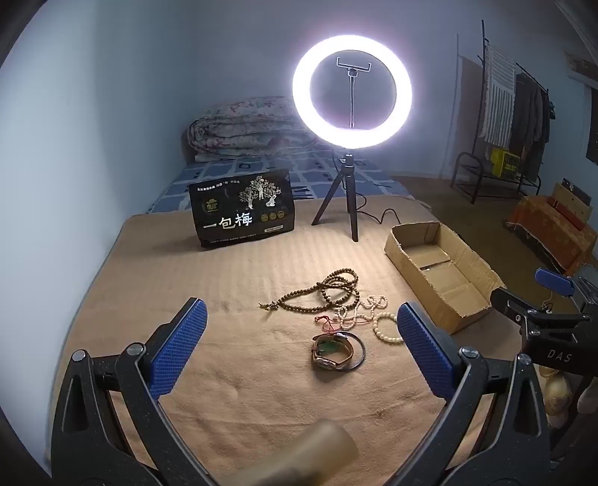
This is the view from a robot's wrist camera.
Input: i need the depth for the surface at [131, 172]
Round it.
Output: I'd estimate 24in.
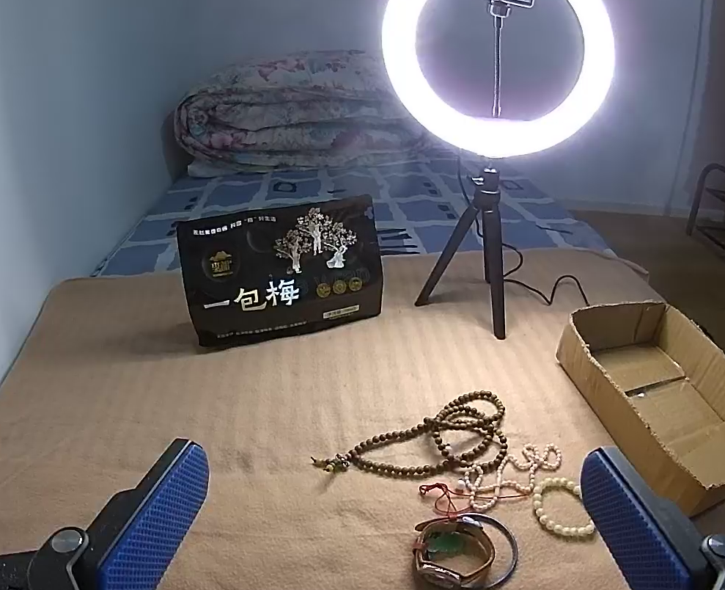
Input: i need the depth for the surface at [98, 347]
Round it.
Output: I'd estimate 20in.
